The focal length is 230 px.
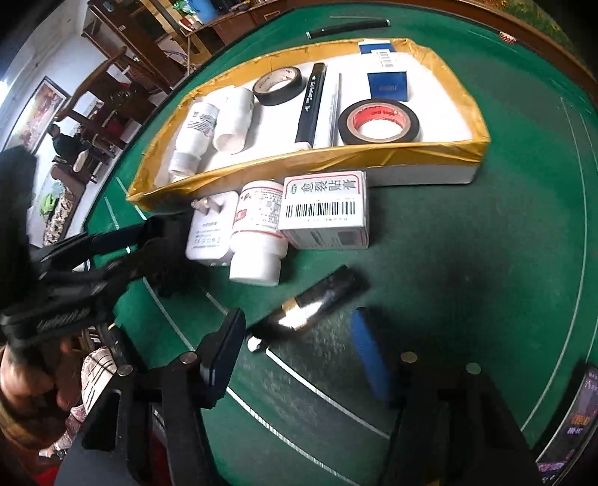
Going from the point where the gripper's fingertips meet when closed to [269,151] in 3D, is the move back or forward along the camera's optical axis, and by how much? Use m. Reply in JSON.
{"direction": "forward", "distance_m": 0.053}

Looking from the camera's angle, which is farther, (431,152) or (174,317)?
(174,317)

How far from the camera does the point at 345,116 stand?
0.149 m

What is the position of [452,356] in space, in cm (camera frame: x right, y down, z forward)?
(8.8, 6.0, 9.9)

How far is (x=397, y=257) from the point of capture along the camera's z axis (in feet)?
0.418

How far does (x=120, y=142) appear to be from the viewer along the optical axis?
1.980 ft

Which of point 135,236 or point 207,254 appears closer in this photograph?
point 207,254

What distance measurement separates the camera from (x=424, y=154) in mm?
101

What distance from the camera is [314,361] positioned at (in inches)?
4.94

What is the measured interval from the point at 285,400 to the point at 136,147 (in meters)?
0.471

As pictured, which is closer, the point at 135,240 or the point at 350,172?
the point at 350,172

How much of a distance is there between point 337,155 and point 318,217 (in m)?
0.034

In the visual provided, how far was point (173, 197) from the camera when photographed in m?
0.157

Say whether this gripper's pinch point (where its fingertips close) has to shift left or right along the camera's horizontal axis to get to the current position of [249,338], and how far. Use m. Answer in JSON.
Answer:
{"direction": "left", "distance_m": 0.031}

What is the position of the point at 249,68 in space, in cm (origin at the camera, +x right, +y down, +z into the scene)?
(-5.8, -21.9, 20.6)

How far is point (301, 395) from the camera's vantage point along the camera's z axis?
4.76 inches

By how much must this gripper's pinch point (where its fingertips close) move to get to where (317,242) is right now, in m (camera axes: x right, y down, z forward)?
(0.010, -0.041, 0.003)

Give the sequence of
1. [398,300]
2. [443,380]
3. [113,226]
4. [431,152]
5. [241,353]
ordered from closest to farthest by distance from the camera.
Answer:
[443,380], [431,152], [398,300], [241,353], [113,226]

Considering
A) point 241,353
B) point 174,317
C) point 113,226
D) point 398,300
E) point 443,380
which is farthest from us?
point 113,226

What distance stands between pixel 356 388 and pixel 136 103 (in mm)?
1075

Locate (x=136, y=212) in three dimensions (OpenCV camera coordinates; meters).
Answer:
(-0.211, -0.051, 0.242)

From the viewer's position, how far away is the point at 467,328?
101 millimetres

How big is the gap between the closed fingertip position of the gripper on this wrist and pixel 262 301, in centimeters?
3.1

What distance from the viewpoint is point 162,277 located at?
0.511 feet

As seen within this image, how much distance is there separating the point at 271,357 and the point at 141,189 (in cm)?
19.6

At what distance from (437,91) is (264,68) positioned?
0.193 m

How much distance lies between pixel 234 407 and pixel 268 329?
7.0cm
